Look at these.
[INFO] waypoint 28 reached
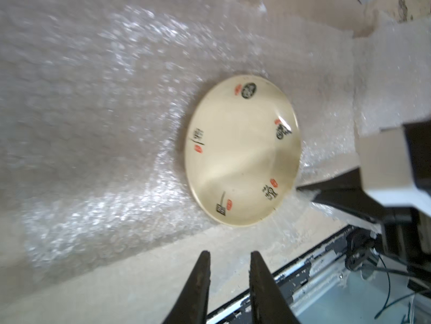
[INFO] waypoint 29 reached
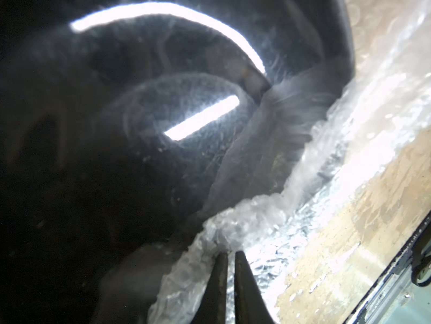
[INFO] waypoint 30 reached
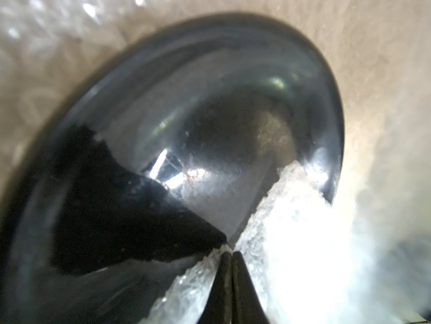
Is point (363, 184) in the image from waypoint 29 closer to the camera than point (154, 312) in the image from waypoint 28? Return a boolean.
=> true
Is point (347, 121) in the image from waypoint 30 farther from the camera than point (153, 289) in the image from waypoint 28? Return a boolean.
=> false
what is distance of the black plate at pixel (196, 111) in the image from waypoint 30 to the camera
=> 6.9 cm
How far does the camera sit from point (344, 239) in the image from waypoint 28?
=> 33.6 cm
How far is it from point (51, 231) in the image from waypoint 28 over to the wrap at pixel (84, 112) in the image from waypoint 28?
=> 8.7 cm
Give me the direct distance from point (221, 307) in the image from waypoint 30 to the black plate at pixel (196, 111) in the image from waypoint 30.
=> 6.5 cm
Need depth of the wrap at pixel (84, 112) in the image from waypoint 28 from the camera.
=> 14.6 cm
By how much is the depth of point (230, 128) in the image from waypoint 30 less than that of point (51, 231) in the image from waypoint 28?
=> 6.9 cm
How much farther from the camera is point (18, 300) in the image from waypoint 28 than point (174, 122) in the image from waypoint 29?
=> 7.1 cm
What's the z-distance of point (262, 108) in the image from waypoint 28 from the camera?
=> 20.8 cm
